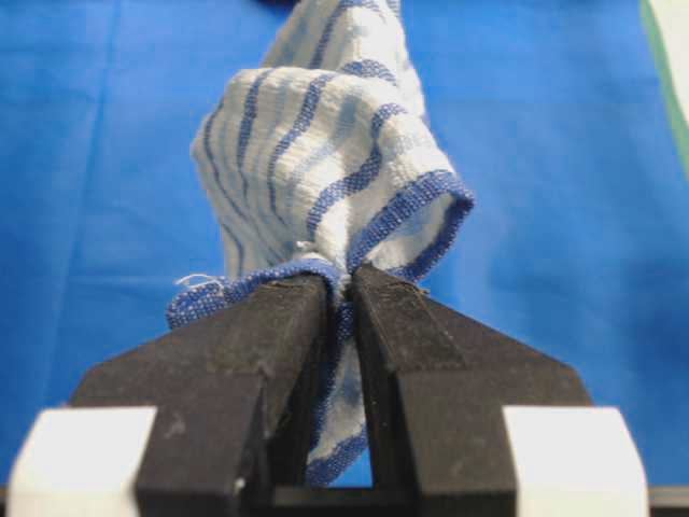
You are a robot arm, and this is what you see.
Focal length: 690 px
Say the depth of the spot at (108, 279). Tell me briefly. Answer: Close to 533 millimetres.
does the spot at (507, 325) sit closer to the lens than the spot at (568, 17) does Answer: yes
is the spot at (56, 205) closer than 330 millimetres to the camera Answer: no
